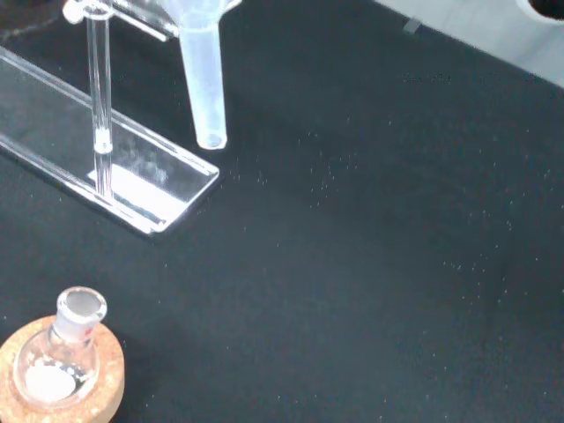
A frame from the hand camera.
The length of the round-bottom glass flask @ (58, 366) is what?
Estimated 7.8 cm.
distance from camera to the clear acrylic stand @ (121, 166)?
Its depth is about 49.0 cm.
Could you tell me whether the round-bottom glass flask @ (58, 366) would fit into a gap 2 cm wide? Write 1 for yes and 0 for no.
0
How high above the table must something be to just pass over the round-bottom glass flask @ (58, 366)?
It reaches 9.1 cm.
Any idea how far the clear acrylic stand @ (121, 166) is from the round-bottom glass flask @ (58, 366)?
Close to 21.6 cm.
